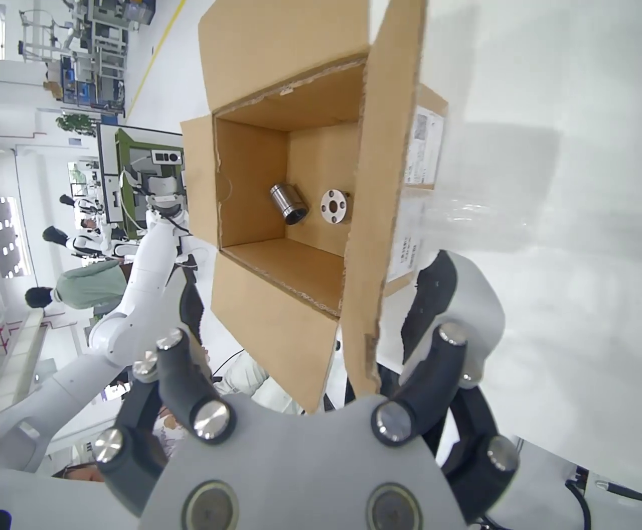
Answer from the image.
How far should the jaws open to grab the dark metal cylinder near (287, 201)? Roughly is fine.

2 inches

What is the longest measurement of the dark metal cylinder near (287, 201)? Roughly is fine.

3 inches

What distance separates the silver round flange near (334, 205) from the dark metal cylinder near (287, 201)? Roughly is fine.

4 inches

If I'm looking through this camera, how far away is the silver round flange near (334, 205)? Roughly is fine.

16 inches

